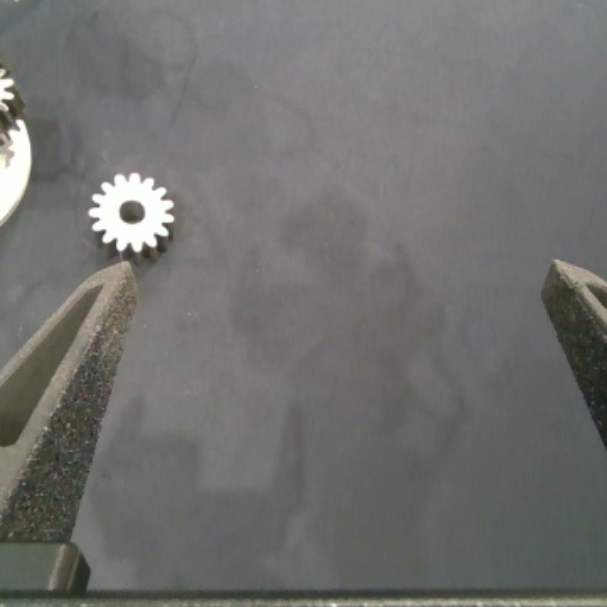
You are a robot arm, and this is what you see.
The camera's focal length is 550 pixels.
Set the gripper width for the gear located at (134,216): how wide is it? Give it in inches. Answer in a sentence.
To grasp the gear located at (134,216), the gripper must open about 1.9 inches.
